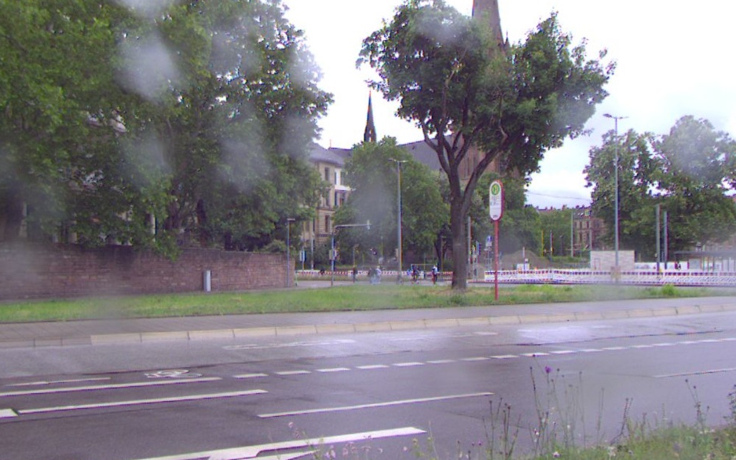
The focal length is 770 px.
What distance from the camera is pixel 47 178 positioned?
101 ft

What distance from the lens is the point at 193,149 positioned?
122 ft

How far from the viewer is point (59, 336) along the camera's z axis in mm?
13972

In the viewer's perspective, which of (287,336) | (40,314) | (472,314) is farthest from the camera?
(472,314)

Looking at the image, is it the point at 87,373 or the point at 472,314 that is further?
the point at 472,314

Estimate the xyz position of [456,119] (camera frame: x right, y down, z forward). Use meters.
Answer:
(3.25, -4.01, 30.02)

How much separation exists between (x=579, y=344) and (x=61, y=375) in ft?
29.3

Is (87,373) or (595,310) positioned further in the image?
(595,310)

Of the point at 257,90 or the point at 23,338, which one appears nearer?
the point at 23,338

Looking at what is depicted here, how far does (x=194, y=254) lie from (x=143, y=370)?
32.1 metres

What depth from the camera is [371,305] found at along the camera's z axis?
20731mm

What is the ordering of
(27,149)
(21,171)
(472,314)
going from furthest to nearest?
1. (21,171)
2. (27,149)
3. (472,314)

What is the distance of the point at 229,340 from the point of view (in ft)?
46.9

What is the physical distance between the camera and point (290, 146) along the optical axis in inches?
1687

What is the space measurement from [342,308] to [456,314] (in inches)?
111

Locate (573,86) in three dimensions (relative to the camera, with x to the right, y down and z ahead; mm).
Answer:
(7250, -4943, 29104)

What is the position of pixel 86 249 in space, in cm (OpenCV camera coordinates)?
(-1296, 85, 3423)

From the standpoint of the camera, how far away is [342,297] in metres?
21.8

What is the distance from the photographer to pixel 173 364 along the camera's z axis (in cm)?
1140

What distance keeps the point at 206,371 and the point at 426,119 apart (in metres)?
22.0

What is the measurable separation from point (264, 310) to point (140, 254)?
68.7 feet

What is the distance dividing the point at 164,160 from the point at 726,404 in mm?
35632

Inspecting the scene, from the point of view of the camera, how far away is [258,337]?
1556cm
